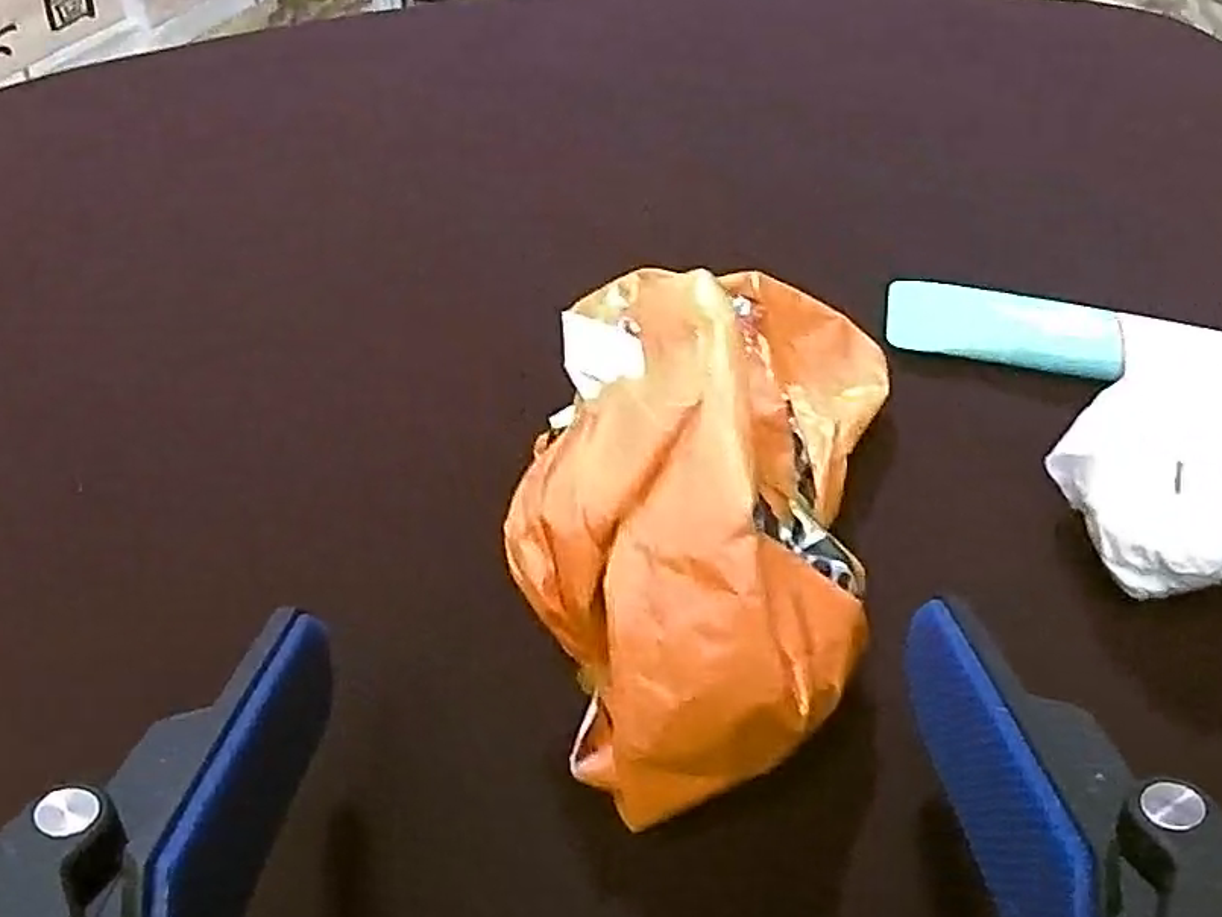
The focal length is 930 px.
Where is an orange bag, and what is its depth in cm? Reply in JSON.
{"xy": [696, 532], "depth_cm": 10.1}
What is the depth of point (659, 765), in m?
0.104
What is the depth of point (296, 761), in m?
0.100
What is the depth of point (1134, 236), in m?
0.205
